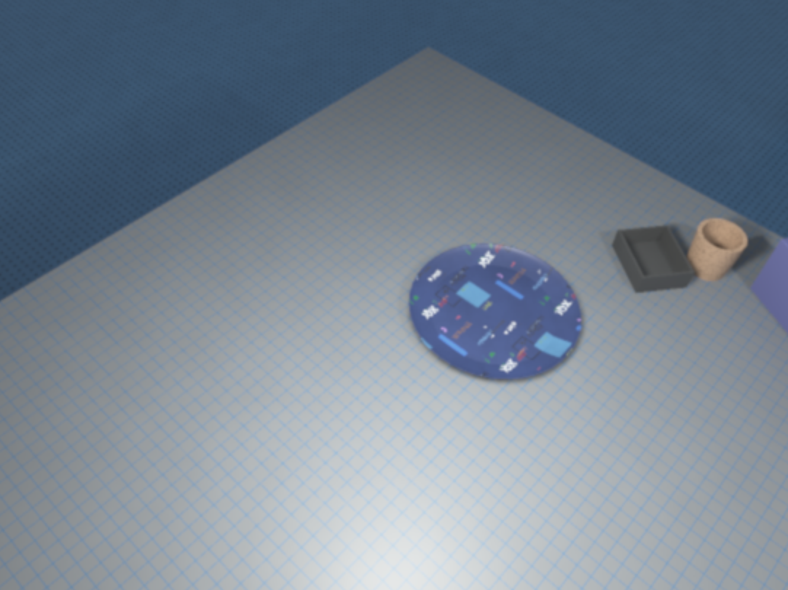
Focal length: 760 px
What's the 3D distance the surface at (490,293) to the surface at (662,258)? approximately 23.5 cm
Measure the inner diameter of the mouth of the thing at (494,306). approximately 19.9 cm
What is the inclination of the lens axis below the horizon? approximately 50 degrees
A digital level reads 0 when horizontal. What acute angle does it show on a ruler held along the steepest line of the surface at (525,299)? approximately 0 degrees
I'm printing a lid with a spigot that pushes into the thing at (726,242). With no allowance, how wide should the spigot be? approximately 4.8 cm
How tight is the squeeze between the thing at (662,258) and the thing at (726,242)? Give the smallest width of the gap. approximately 1.2 cm
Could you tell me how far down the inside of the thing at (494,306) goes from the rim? approximately 1.1 cm
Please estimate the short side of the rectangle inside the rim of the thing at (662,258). approximately 6.1 cm
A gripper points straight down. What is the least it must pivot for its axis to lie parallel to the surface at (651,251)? approximately 90 degrees
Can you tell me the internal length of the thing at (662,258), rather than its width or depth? approximately 7.5 cm
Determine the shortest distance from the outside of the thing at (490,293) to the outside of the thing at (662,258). approximately 8.2 cm
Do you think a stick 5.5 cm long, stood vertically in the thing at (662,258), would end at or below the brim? nope
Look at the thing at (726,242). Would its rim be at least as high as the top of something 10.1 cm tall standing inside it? nope
